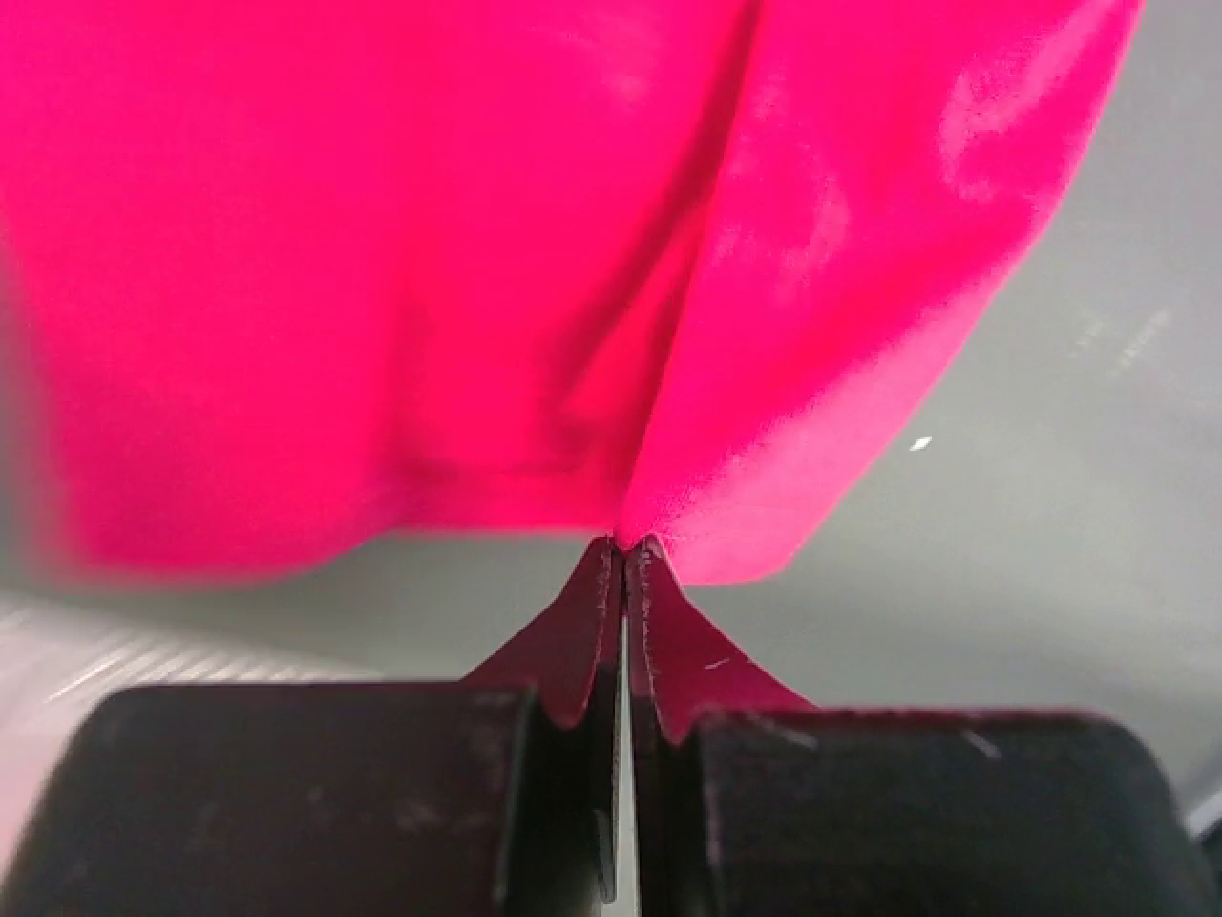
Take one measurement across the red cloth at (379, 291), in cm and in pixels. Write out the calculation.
Actual size ≈ 21.8 cm
Endpoints: (14, 291), (991, 291)
Size in pixels = 991 - 14 = 977 px
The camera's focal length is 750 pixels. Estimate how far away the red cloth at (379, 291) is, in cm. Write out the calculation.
Distance = focal length × actual size / size in pixels = 750 × 21.8 / 977 = 16.7 cm
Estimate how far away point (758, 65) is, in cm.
14.6
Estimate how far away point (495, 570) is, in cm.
20.7
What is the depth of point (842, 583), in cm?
23.3
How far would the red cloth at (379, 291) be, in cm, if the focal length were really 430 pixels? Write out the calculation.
Distance = focal length × actual size / size in pixels = 430 × 21.8 / 977 = 9.6 cm
